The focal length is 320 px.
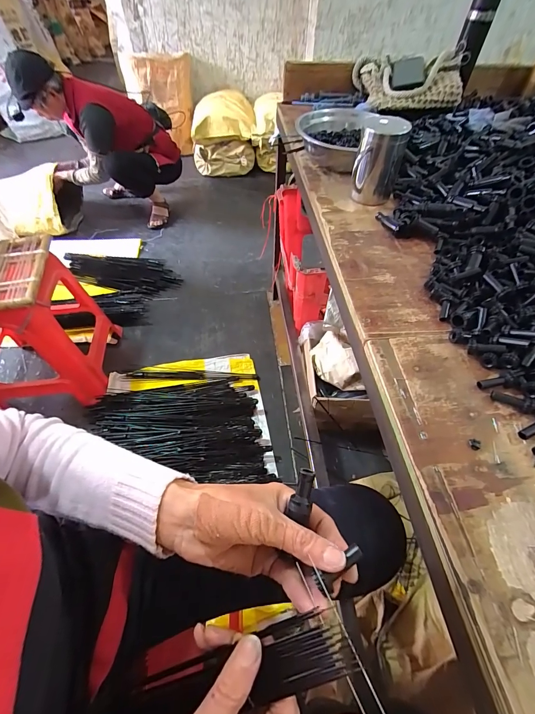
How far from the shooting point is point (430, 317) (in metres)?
0.43

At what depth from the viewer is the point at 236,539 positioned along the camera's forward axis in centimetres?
22.9

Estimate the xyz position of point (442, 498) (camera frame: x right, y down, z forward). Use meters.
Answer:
(0.163, 0.132, 0.295)

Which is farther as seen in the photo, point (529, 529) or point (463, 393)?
point (463, 393)

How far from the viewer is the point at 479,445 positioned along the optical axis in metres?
0.32

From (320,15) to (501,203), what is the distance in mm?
2305

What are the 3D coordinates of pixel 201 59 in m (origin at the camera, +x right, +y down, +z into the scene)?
(-0.446, -2.024, 2.155)

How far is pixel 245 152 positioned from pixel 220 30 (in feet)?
2.25

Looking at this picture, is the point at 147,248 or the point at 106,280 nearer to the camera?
the point at 106,280

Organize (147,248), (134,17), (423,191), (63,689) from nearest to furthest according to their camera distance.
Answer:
(63,689)
(423,191)
(147,248)
(134,17)

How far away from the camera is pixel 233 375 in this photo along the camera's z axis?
1.23m

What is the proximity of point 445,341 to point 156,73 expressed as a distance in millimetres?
2290

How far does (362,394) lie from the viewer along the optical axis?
0.94m

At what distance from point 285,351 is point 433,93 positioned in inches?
35.77

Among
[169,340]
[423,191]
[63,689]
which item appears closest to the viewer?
[63,689]

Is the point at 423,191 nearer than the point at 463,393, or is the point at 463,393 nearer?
the point at 463,393

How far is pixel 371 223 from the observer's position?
561 millimetres

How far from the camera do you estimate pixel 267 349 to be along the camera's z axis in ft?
4.30

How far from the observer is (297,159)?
715 millimetres

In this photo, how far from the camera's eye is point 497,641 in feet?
0.77

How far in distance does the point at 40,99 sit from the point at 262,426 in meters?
1.58

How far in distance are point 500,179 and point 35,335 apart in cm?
115.5

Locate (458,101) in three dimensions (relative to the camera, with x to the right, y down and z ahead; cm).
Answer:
(46.5, -62.2, 77.2)
